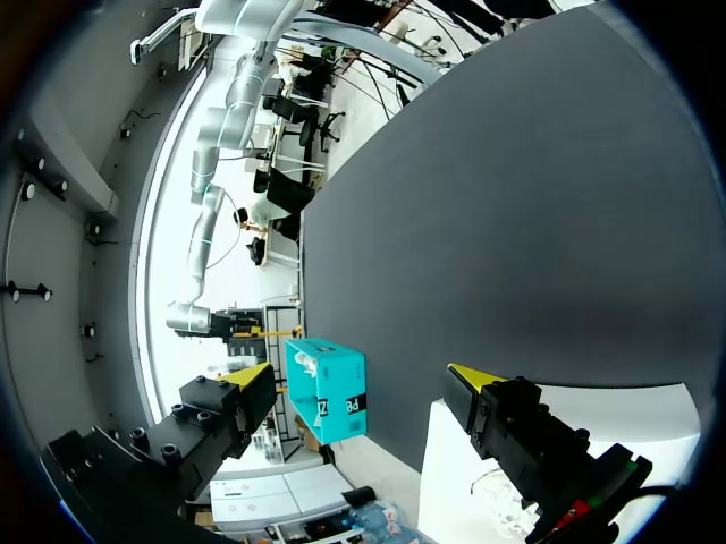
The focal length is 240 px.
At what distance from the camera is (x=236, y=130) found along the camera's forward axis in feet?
1.65

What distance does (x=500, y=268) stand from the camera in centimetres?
34.4

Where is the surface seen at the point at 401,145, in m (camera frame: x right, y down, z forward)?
(0.107, -0.354, 0.565)

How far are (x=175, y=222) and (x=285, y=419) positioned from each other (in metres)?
3.48

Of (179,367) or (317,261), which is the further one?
(179,367)

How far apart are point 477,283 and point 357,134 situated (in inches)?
100.33

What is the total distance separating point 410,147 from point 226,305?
316.7 cm

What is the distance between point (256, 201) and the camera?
8.024 ft

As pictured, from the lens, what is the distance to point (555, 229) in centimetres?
25.7

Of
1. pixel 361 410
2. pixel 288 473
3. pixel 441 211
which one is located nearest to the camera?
pixel 441 211

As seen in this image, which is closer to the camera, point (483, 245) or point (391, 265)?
point (483, 245)

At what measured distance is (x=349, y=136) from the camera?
8.235ft

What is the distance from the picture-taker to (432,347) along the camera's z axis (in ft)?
1.54

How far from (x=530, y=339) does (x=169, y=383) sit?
393.2 centimetres

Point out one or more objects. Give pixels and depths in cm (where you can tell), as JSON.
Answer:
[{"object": "white shoebox", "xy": [590, 419]}, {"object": "teal box", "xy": [329, 391], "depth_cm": 62.6}]

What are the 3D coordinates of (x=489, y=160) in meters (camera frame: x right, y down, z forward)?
(0.231, -0.212, 0.348)

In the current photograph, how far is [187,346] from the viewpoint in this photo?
2.59m

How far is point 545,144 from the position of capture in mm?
248
